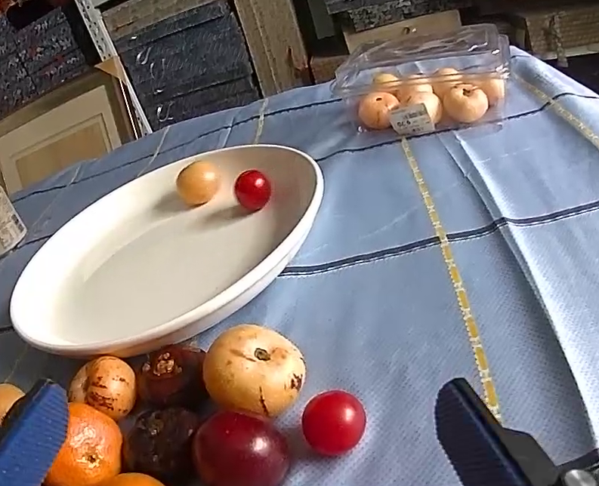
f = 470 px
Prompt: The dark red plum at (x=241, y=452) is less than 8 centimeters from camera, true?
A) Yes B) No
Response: B

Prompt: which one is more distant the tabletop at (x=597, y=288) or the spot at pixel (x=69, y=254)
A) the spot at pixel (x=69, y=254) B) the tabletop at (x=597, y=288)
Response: A

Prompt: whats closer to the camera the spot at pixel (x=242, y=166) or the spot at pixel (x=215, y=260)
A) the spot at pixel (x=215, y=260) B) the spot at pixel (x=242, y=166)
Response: A

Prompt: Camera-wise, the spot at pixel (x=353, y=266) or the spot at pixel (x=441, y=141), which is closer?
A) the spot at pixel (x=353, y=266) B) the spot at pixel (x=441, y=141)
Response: A

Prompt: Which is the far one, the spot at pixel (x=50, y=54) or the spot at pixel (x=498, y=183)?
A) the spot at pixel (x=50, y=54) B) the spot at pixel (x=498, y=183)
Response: A

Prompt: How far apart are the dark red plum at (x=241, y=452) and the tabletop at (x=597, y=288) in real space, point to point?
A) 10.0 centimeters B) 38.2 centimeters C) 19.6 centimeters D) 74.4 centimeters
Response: C

